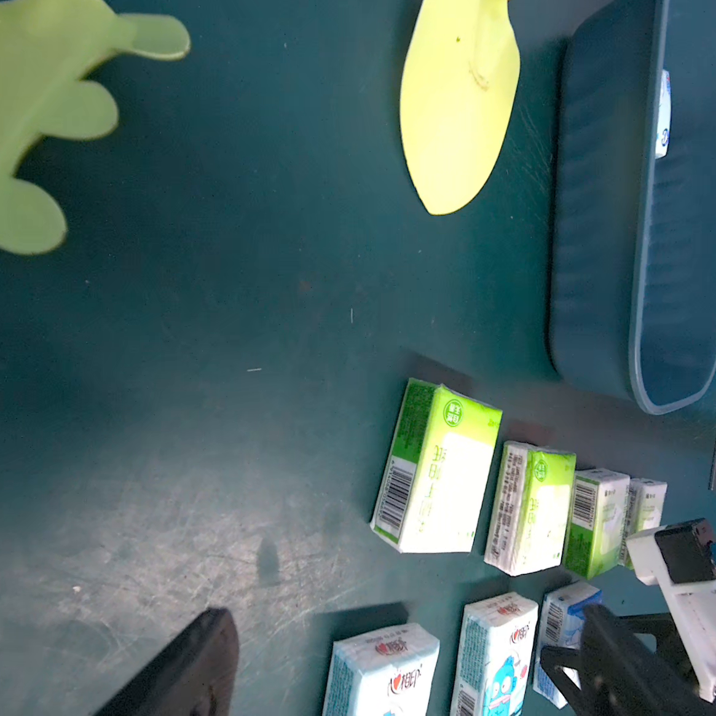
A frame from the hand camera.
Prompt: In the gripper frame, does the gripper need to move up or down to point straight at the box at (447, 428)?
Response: Down

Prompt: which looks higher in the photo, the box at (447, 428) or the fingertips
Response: The box at (447, 428)

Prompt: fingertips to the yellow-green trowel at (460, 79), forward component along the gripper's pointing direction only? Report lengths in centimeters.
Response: 17.3 centimeters

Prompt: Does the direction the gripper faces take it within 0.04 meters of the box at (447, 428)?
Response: Yes

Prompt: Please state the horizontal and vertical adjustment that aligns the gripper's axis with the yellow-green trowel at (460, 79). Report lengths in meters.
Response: 0.025 meters right, then 0.116 meters up

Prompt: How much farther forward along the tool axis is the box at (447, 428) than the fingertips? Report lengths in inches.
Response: 3.9 inches

